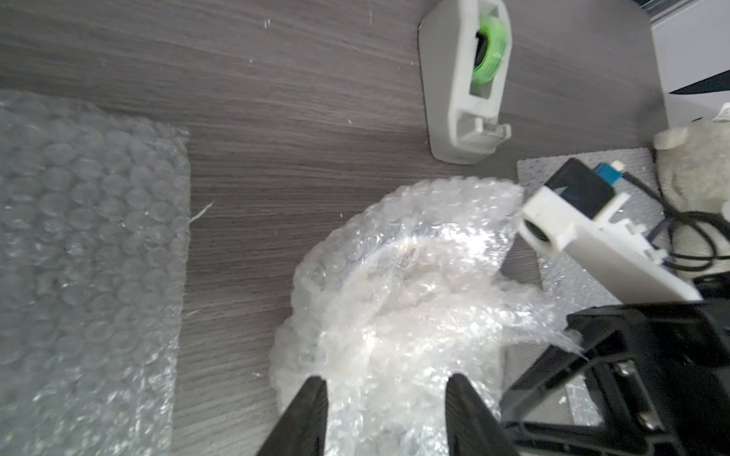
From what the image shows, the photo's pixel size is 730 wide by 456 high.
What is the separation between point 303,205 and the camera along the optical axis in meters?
0.19

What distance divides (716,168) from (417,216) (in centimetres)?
48.7

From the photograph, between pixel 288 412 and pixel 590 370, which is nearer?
pixel 288 412

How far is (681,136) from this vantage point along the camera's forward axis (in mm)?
392

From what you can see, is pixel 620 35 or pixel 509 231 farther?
pixel 620 35

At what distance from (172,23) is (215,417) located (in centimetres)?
19.6

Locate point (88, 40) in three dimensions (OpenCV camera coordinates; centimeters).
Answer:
(-13.3, -8.5, 15.3)

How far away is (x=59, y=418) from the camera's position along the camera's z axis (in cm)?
13.3

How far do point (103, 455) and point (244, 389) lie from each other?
0.06 meters

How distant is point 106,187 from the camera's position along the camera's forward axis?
0.480 feet

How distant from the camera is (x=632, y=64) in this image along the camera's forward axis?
456mm

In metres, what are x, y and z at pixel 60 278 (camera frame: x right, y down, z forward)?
(-0.129, 0.020, 0.137)

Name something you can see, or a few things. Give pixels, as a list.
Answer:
- bowl (389, 249)

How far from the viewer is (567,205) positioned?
16.2 cm

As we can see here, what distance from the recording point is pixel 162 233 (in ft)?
0.51

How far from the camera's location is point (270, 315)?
0.580ft

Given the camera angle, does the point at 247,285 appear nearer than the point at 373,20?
Yes

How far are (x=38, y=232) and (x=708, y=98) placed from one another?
0.83 metres
